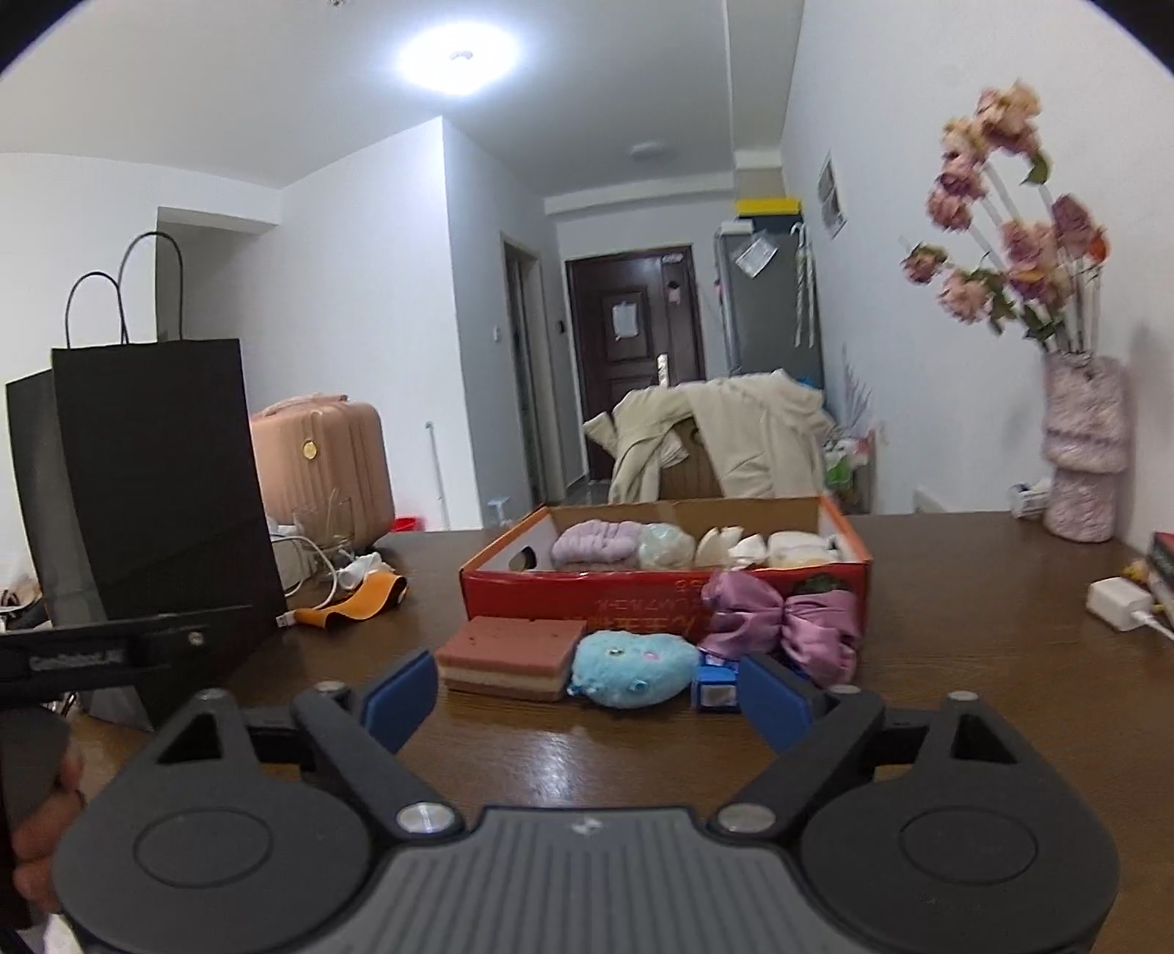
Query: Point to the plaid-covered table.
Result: not visible
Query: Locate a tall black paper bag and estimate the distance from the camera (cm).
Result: (155, 478), 36.1 centimeters
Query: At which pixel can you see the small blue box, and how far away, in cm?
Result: (716, 687), 32.2 centimeters
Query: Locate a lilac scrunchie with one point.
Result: (595, 544)
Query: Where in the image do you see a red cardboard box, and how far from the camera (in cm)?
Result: (661, 599), 39.8 centimeters
